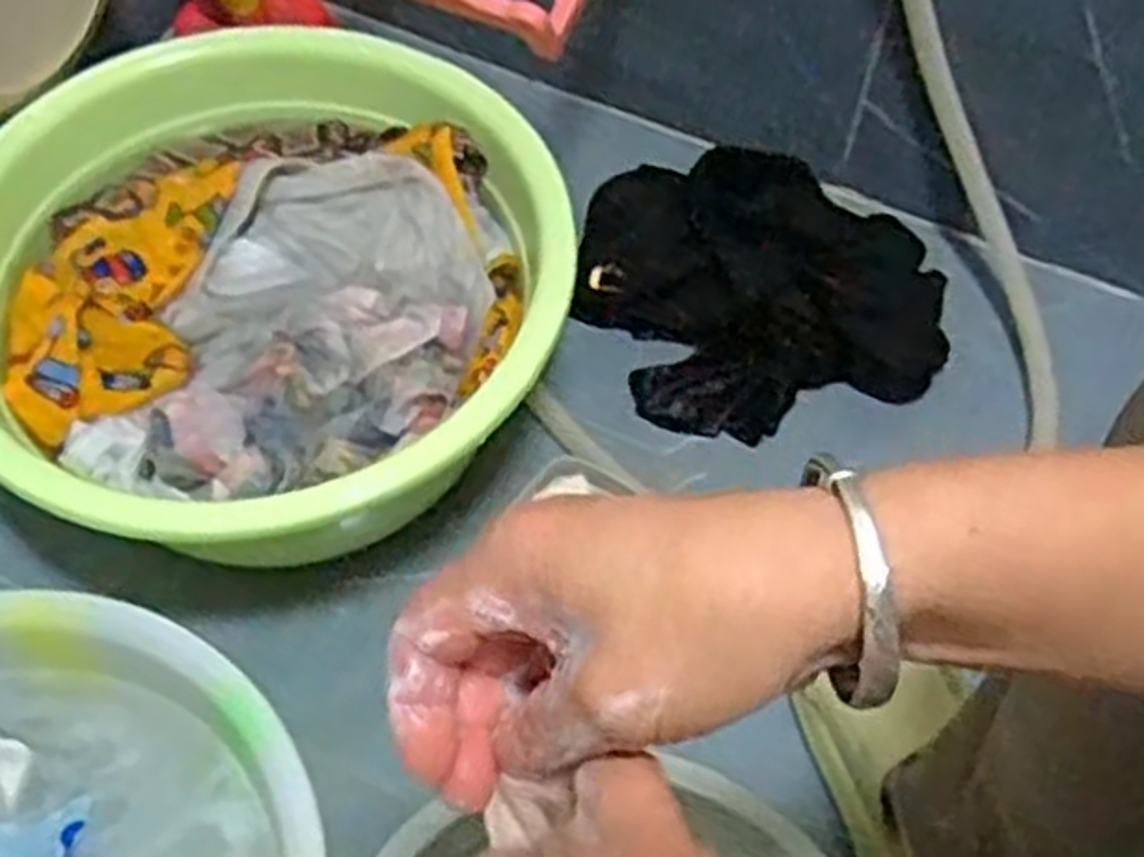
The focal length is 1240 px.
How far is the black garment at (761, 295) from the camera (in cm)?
91.3
